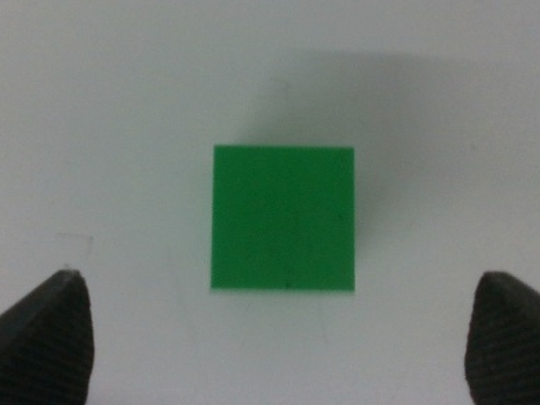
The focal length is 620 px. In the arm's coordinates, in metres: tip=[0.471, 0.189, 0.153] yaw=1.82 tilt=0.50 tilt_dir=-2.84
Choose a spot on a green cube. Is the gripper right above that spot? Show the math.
Green cube: at (283, 218)
Where the gripper would land: (271, 287)
Offset right in the picture ≈ 0.004 m
Offset up in the picture ≈ 0.023 m
Picture right, in the arm's axes = (cos(yaw), sin(yaw)) = (cos(1.82), sin(1.82)) = (-0.247, 0.969)
Picture up, in the arm's axes = (-sin(yaw), cos(yaw)) = (-0.969, -0.247)
Move = offset right × picture right + offset up × picture up = 0.004 × (-0.247, 0.969) + 0.023 × (-0.969, -0.247) = (-0.023, -0.002) m
Goal = tip + move = (0.471, 0.189) + (-0.023, -0.002) = (0.448, 0.187) m
Length of the move = √((-0.023)² + (-0.002)²) = 0.023 m
Lined up (within 0.02 m)? 0.023 ≥ 0.02, so no
